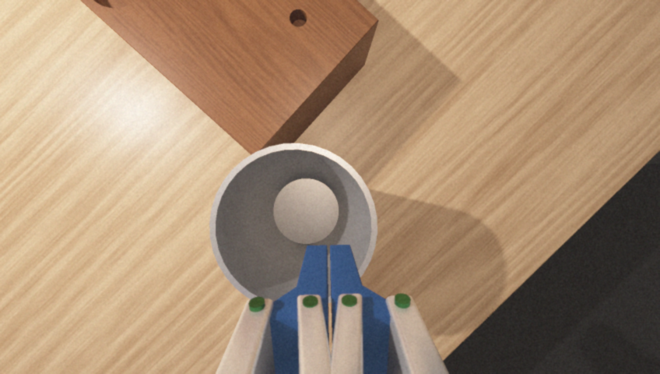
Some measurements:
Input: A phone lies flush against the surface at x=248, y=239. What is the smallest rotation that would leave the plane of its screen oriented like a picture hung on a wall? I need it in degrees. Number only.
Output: 8
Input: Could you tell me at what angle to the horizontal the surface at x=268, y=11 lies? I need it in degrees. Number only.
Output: 0
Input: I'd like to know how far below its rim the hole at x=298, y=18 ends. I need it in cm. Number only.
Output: 1
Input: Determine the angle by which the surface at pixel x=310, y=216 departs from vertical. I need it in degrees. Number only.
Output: 90
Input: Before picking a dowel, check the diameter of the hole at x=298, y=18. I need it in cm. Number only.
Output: 1
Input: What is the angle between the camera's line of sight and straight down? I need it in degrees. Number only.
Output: 1
